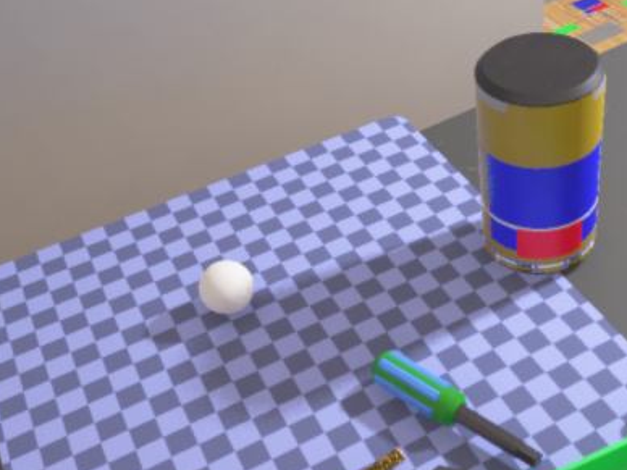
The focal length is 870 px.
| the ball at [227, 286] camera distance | 0.49 metres |
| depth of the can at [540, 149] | 0.42 metres |
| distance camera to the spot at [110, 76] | 0.66 metres |
